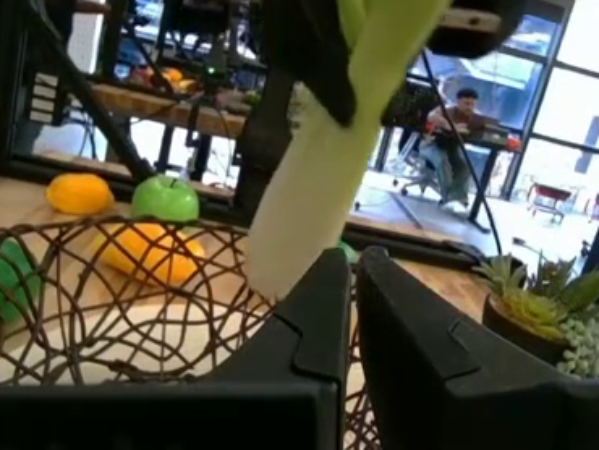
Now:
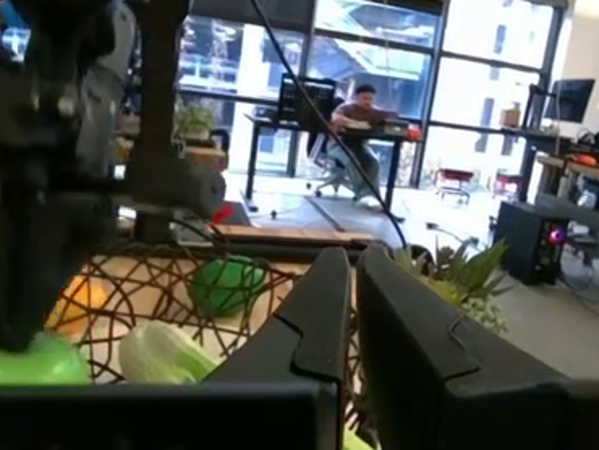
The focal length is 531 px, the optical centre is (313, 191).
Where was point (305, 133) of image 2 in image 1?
[399, 129]
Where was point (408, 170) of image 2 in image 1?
[501, 181]
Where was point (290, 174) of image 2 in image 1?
[378, 168]
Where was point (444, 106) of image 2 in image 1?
[548, 119]
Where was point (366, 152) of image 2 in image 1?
[460, 157]
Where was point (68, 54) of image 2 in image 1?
moved
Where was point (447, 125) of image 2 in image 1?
[549, 139]
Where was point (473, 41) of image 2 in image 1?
[591, 54]
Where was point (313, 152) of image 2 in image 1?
[404, 150]
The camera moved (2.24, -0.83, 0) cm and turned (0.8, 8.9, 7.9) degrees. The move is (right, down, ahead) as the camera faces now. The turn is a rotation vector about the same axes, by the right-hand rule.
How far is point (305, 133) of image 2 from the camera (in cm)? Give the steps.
Match in image 1: (399, 129)
Lens distortion: small
Without the rotation = (399, 129) rotated by (-0.8, -8.9, -7.9) degrees = (307, 132)
Parallax in x = 307 - 305 = 2 px, too small to triangulate
Depth ≈ 466.7 cm
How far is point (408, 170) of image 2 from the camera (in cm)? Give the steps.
Match in image 1: (501, 181)
Lens distortion: small
Without the rotation = (501, 181) rotated by (-0.8, -8.9, -7.9) degrees = (410, 170)
Parallax in x = 410 - 408 = 2 px, too small to triangulate
Depth ≈ 496.6 cm
